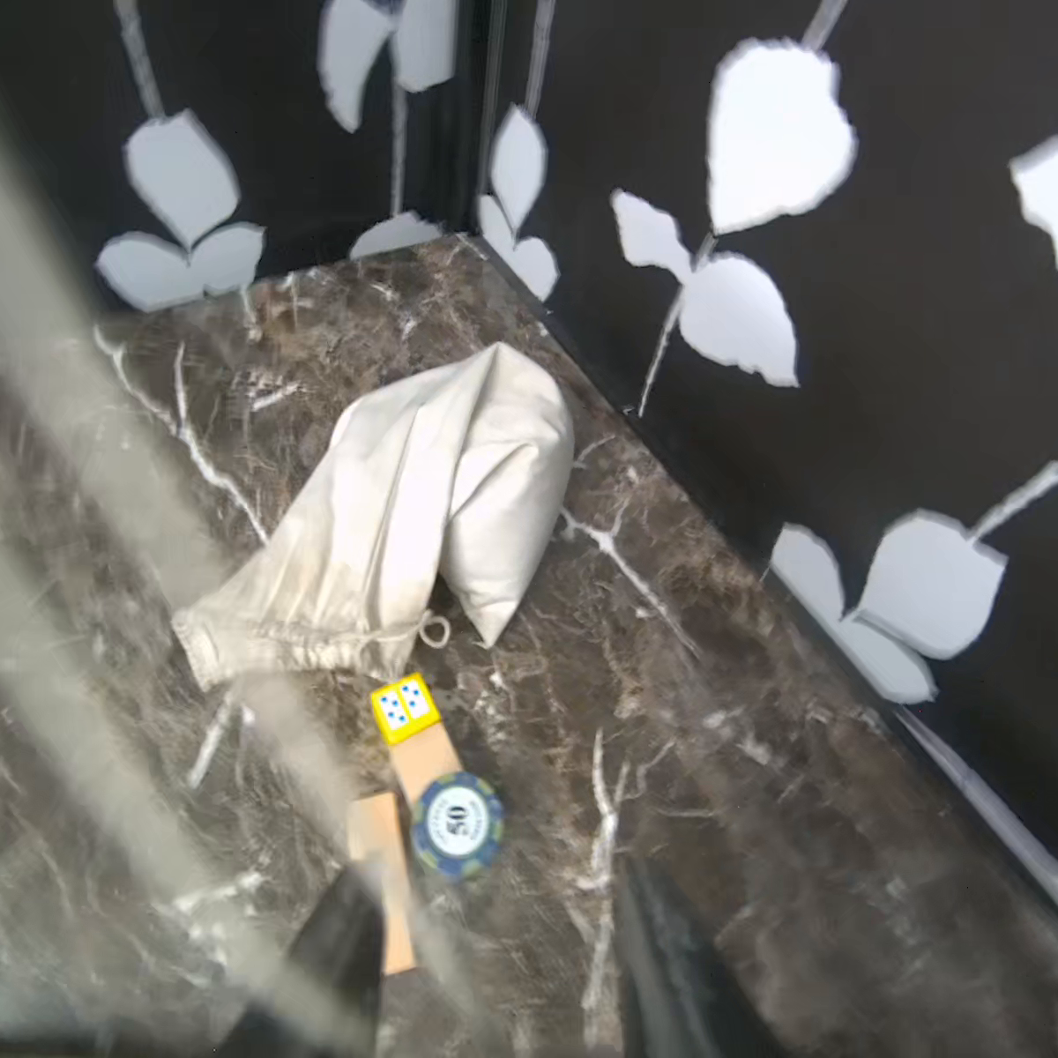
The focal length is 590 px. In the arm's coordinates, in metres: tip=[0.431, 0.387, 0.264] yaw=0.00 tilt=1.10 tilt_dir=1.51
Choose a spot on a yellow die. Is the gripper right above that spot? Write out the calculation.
Yellow die: pixel (404, 707)
Where the gripper would land: (432, 968)
Gap right in the picture ~ -0.025 m
Gap up in the picture ~ 0.108 m
Picture right, in the arm's axes = (cos(yaw), sin(yaw)) = (cos(0.00), sin(0.00)) = (1.000, 0.000)
Picture up, in the arm's axes = (-sin(yaw), cos(yaw)) = (0.000, 1.000)
Move = gap right * picture right + gap up * picture up = -0.025 * (1.000, 0.000) + 0.108 * (0.000, 1.000) = (-0.025, 0.108) m
Goal = tip + move = (0.431, 0.387) + (-0.025, 0.108) = (0.406, 0.495) m
Length of the move = sqrt((-0.025)**2 + 0.108**2) = 0.111 m
Lined up (within 0.02 m)? 0.111 >= 0.02, so no
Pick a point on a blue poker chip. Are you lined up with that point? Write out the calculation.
Blue poker chip: pixel (457, 813)
Where the gripper would land: (432, 968)
Gap right in the picture ~ 0.004 m
Gap up in the picture ~ 0.051 m
Picture right, in the arm's axes = (cos(yaw), sin(yaw)) = (cos(0.00), sin(0.00)) = (1.000, 0.000)
Picture up, in the arm's axes = (-sin(yaw), cos(yaw)) = (0.000, 1.000)
Move = gap right * picture right + gap up * picture up = 0.004 * (1.000, 0.000) + 0.051 * (0.000, 1.000) = (0.004, 0.051) m
Goal = tip + move = (0.431, 0.387) + (0.004, 0.051) = (0.435, 0.438) m
Length of the move = sqrt(0.004**2 + 0.051**2) = 0.051 m
Lined up (within 0.02 m)? 0.051 >= 0.02, so no
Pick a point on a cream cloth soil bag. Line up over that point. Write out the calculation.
Cream cloth soil bag: pixel (433, 490)
Where the gripper would land: (432, 968)
Gap right in the picture ~ -0.018 m
Gap up in the picture ~ 0.200 m
Picture right, in the arm's axes = (cos(yaw), sin(yaw)) = (cos(0.00), sin(0.00)) = (1.000, 0.000)
Picture up, in the arm's axes = (-sin(yaw), cos(yaw)) = (0.000, 1.000)
Move = gap right * picture right + gap up * picture up = -0.018 * (1.000, 0.000) + 0.200 * (0.000, 1.000) = (-0.018, 0.200) m
Goal = tip + move = (0.431, 0.387) + (-0.018, 0.200) = (0.413, 0.587) m
Length of the move = sqrt((-0.018)**2 + 0.200**2) = 0.201 m
Already lined up (within 0.02 m)? 0.201 >= 0.02, so no
